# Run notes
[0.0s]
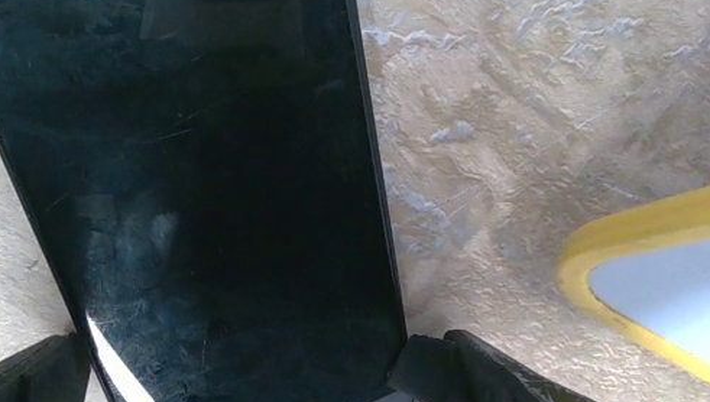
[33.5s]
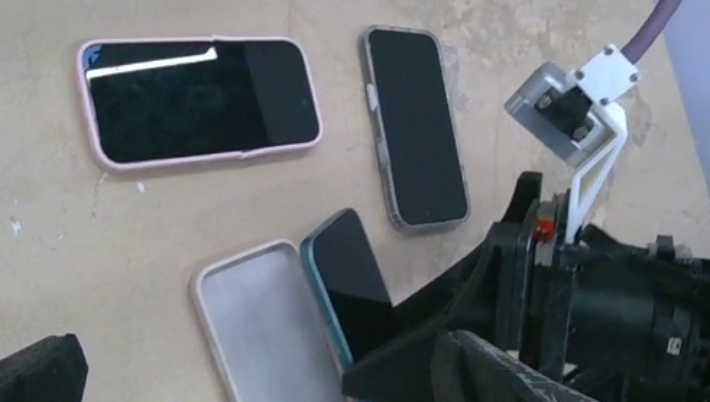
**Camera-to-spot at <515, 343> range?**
25.8 cm

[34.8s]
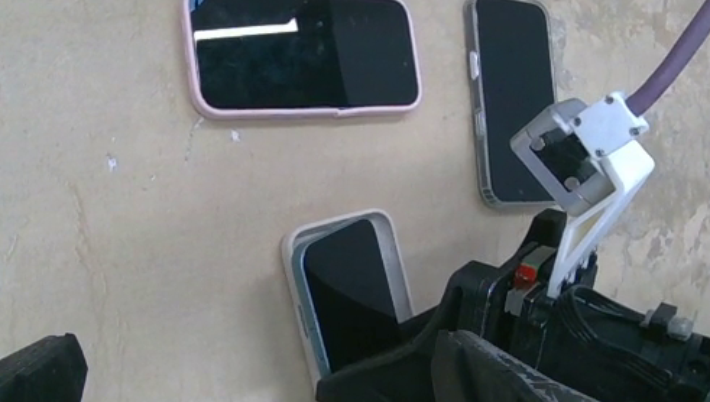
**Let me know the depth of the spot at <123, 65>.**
32.1 cm

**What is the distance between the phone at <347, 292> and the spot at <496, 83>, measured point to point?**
18.9 cm

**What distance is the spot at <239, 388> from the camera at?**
33.3 cm

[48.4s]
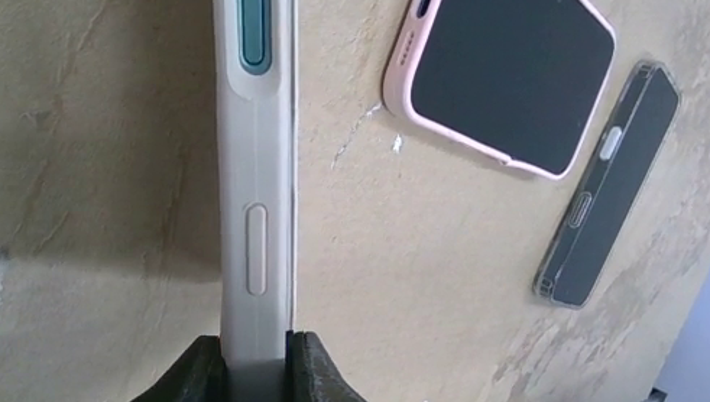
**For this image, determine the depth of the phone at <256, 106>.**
10.1 cm

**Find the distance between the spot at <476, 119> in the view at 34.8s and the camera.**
44.3 cm

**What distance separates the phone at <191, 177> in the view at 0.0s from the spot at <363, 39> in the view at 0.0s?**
4.4 cm

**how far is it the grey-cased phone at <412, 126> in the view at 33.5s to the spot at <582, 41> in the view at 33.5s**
26.0 cm

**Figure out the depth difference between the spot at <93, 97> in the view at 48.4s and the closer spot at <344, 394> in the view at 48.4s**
4.6 cm

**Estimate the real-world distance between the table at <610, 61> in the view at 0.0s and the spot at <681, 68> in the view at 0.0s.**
1.5 cm

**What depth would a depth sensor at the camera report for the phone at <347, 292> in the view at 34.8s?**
36.4 cm

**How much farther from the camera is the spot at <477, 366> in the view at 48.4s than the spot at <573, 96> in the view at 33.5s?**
10.6 cm

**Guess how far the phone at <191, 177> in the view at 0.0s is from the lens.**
12.5 cm

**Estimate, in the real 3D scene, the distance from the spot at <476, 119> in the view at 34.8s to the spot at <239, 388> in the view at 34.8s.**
24.2 cm

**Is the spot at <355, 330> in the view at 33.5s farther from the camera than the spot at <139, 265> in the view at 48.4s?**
Yes

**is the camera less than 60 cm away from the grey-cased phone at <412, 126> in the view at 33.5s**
Yes

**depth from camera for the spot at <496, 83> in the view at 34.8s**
44.8 cm

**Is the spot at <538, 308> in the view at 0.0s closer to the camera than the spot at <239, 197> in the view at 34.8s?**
Yes

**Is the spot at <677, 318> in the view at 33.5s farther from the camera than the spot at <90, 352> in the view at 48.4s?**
Yes

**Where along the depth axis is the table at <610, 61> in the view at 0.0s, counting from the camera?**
13.2 cm

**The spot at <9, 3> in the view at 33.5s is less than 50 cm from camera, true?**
Yes

